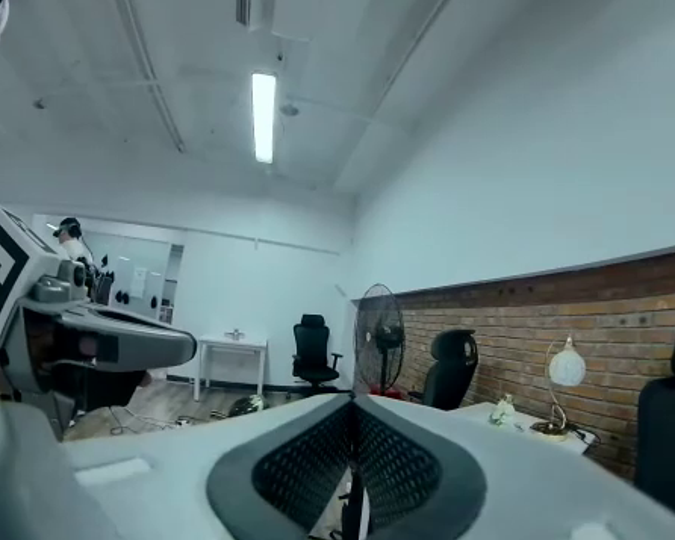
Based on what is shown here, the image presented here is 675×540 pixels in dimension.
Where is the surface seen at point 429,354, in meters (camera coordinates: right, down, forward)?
(0.721, 0.671, 1.664)

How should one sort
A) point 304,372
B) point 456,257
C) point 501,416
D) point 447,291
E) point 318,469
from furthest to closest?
point 304,372
point 447,291
point 456,257
point 501,416
point 318,469

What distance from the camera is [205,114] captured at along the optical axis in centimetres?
241.6

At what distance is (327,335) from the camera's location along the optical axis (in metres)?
3.122

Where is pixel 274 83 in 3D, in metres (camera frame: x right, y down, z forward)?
(-0.531, -1.509, 1.585)

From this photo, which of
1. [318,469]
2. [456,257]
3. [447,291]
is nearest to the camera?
[318,469]

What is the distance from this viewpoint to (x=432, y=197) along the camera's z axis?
1.716 m

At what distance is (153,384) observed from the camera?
2378 mm

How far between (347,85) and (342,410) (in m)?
2.530

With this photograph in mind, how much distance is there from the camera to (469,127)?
132.5cm

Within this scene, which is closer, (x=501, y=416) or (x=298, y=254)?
(x=501, y=416)

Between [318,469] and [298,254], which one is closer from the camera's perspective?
[318,469]

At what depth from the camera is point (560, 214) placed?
72.7cm

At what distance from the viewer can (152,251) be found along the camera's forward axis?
314.3 centimetres

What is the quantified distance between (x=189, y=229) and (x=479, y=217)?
3485mm

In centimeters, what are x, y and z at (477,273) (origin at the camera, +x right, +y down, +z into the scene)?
(80.2, 1.0, 118.5)

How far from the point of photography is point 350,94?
1.961 m

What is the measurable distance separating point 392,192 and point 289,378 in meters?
2.754

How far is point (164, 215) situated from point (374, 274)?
312.1cm

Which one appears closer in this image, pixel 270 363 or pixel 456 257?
pixel 456 257

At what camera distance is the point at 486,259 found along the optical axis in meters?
1.130

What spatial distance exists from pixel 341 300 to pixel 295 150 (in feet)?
7.157

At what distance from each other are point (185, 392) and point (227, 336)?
90.1cm
